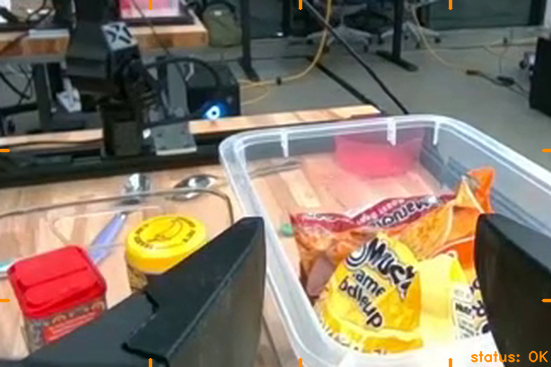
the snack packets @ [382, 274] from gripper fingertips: 0.170 meters
